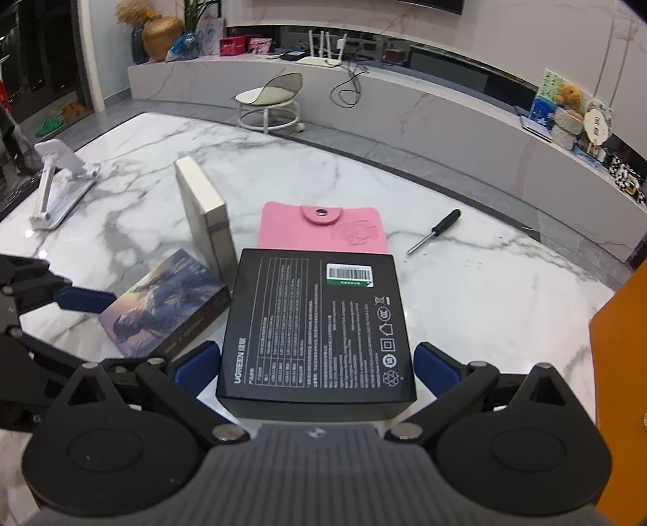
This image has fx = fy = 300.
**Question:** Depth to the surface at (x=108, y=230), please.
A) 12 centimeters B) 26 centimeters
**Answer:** B) 26 centimeters

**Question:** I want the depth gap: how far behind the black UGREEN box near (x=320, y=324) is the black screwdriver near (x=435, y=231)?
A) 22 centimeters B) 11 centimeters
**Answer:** B) 11 centimeters

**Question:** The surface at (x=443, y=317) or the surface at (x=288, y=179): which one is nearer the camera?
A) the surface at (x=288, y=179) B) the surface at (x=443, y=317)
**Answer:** B) the surface at (x=443, y=317)

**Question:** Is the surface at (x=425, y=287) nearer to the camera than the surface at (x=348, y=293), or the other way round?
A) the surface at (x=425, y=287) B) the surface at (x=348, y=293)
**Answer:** B) the surface at (x=348, y=293)

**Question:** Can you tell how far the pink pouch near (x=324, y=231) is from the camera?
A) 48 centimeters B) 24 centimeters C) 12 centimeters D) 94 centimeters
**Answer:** B) 24 centimeters

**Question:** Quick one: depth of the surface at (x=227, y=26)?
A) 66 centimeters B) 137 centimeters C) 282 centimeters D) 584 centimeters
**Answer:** B) 137 centimeters

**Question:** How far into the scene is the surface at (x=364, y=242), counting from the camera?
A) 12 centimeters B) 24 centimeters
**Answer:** B) 24 centimeters

